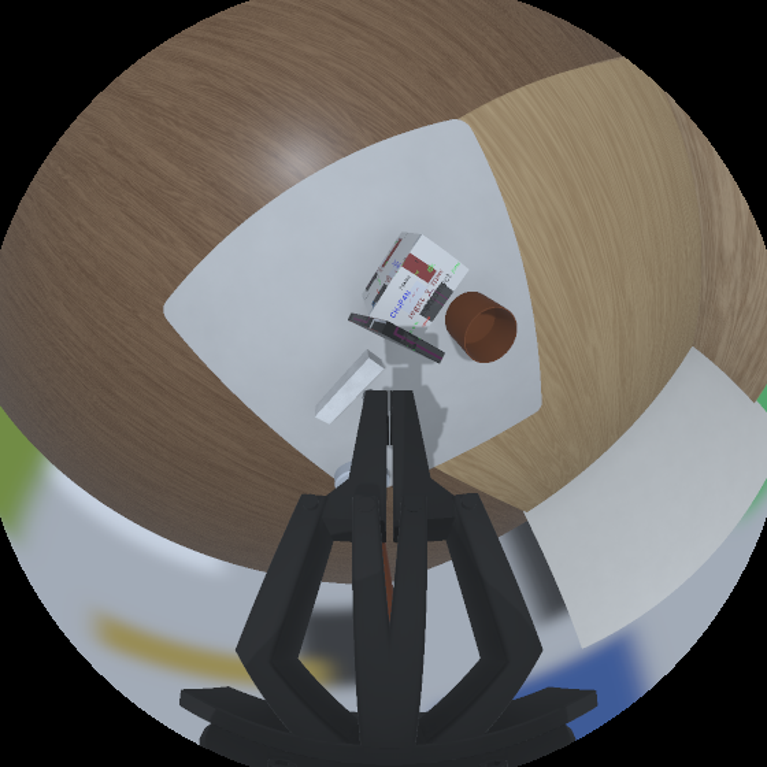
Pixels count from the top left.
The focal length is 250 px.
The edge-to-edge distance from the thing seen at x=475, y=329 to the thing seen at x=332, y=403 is 8 cm.
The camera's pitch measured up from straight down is 37°.
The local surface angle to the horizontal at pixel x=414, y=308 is 0°.
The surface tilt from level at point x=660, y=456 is 90°.
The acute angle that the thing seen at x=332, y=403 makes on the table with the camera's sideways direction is 47°.
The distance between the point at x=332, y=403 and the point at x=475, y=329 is 18 cm.
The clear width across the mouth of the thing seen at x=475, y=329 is 6 cm.
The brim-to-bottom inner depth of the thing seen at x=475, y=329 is 4 cm.
